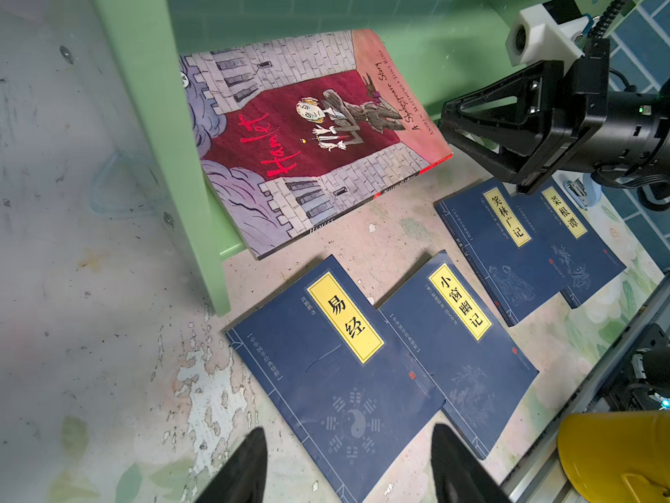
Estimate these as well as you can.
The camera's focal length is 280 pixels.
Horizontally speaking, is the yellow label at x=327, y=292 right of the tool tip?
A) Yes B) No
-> B)
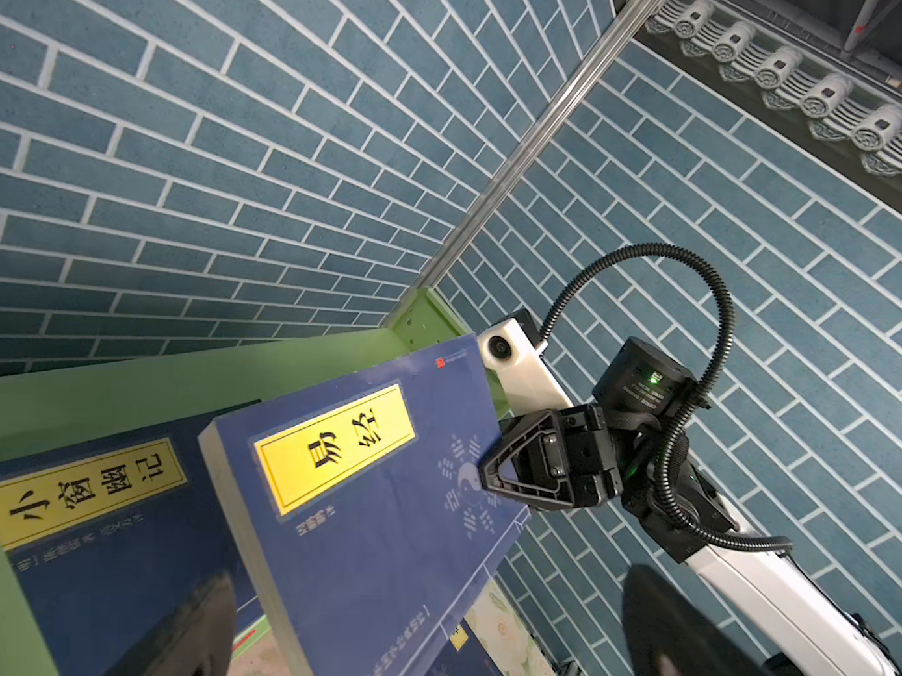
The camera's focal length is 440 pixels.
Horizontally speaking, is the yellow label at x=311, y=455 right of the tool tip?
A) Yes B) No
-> B)
